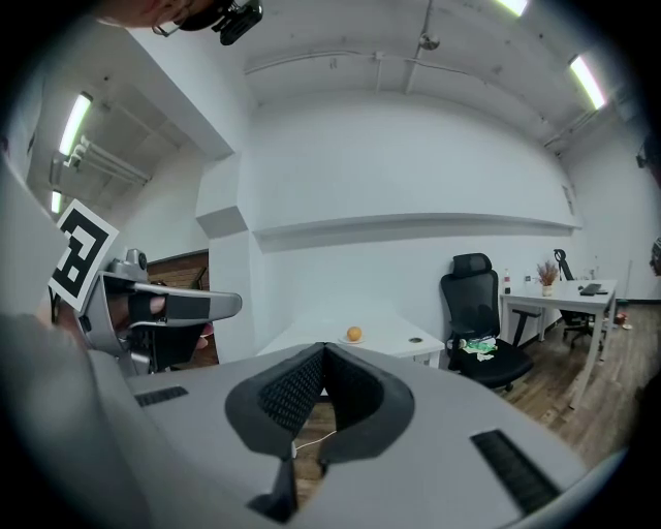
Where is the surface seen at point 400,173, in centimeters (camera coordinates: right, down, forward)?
(53.0, -69.4, 101.9)

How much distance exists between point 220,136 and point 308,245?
109.3 centimetres

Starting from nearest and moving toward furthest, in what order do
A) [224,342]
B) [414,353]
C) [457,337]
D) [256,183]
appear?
[414,353] → [457,337] → [224,342] → [256,183]

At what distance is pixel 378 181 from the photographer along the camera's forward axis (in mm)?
1027

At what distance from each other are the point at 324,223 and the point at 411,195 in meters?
0.67

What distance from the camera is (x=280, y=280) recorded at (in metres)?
1.19

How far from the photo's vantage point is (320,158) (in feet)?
3.55

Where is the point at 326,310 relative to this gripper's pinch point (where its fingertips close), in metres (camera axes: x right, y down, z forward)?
(-0.015, 0.287, 1.035)

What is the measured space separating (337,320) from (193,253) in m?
1.40

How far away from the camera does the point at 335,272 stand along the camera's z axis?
1158mm

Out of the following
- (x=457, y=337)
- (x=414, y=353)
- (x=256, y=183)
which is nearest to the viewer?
(x=414, y=353)

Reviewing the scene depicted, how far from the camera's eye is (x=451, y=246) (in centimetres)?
108.2

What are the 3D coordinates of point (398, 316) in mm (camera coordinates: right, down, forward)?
(484, 365, 1025)

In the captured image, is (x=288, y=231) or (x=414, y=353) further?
(x=288, y=231)

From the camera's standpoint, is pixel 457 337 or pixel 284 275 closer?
pixel 457 337

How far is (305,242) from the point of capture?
119.7 centimetres

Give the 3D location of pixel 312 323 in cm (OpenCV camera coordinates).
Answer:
(-12.2, 41.6, 106.1)

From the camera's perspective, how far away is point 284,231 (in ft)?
3.88

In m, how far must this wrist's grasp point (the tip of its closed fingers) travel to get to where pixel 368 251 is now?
1.09

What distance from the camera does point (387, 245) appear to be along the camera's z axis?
3.725 feet

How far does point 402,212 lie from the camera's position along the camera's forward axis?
0.99m

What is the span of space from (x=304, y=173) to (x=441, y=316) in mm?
1546

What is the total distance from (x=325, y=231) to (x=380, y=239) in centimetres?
42.2

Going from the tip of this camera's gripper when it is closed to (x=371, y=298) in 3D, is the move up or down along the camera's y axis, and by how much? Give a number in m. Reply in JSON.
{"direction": "down", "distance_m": 0.190}

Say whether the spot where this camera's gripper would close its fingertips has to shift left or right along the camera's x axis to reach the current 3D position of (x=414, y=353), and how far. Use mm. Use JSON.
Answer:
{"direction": "right", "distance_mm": 340}

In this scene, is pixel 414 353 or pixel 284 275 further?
pixel 284 275

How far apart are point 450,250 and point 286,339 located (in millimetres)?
1356
